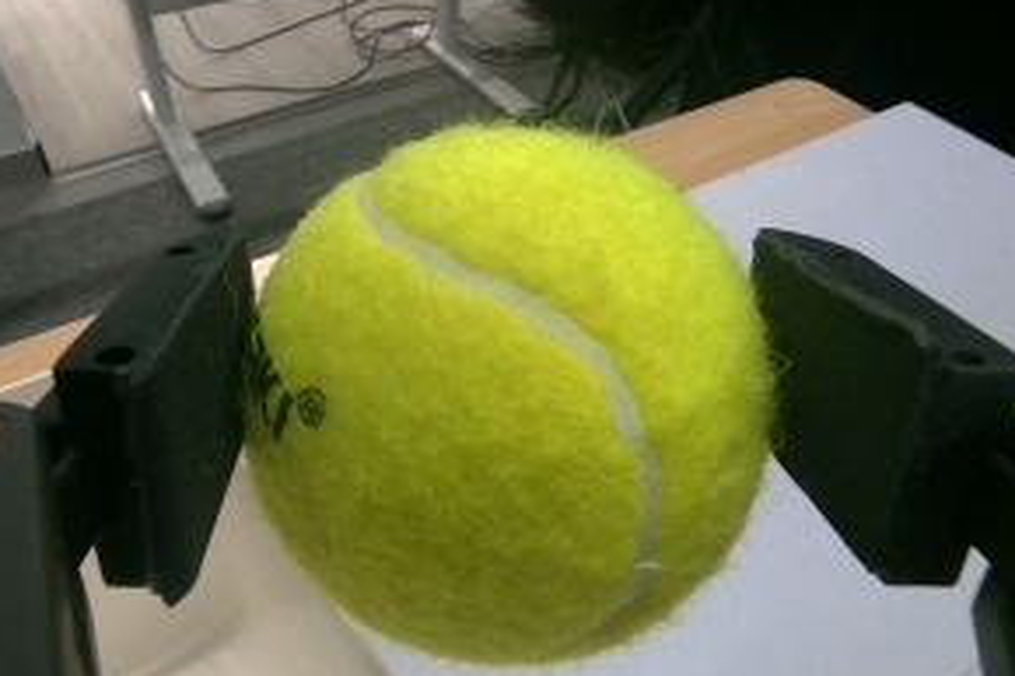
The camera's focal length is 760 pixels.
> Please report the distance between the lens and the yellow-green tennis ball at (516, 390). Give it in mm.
The yellow-green tennis ball at (516, 390) sits about 81 mm away.
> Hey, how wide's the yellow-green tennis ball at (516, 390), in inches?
That'd be about 2.6 in.
